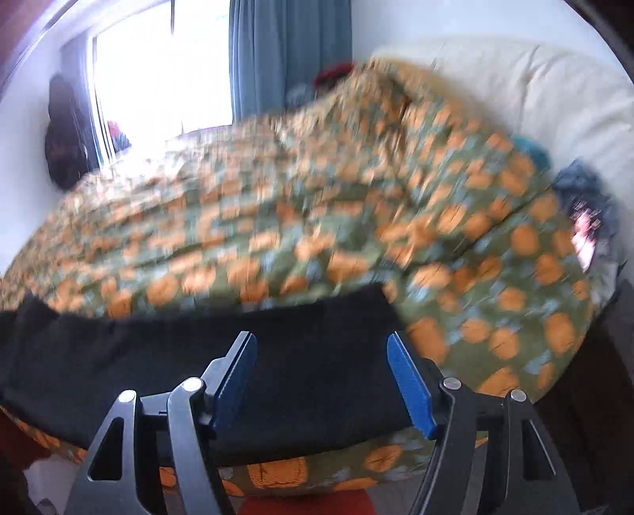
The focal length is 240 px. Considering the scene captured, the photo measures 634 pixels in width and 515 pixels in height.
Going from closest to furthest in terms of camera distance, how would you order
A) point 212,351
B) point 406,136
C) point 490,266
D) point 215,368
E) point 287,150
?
1. point 215,368
2. point 212,351
3. point 490,266
4. point 406,136
5. point 287,150

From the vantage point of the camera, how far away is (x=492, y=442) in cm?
5.4

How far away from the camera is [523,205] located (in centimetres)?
23.6

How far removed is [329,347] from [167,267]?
267 millimetres

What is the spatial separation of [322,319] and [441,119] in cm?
49.4

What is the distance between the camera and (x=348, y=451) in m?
0.154

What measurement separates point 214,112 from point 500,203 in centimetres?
296.0

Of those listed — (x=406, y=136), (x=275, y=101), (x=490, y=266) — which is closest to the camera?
(x=490, y=266)

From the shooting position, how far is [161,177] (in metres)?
0.670

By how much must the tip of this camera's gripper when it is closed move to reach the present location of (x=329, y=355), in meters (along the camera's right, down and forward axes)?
(0.006, 0.030, 0.060)

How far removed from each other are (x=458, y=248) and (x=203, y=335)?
0.305m

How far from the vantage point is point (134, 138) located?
2.256 m

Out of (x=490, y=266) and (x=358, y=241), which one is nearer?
(x=490, y=266)

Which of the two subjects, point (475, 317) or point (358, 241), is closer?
point (475, 317)

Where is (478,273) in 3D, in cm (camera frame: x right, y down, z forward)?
(19.2, 0.2, 25.1)

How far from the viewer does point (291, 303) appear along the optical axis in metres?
0.251

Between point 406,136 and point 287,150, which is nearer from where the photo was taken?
point 406,136

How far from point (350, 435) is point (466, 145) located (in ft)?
1.548

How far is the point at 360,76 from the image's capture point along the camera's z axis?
0.817 meters

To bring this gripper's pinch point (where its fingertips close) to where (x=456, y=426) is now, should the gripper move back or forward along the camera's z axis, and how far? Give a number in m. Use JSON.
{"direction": "back", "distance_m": 0.077}

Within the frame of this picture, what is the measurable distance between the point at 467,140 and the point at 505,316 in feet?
1.113

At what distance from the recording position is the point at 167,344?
19.7 centimetres

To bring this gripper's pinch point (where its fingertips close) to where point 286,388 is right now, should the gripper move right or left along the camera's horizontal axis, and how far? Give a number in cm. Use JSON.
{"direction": "left", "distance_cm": 2.7}

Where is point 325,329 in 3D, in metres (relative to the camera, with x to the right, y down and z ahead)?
(0.004, 0.050, 0.209)

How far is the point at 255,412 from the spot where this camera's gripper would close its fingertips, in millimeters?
85

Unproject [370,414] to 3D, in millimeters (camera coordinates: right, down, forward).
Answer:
(37, 105, 155)

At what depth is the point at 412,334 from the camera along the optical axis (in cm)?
19.6
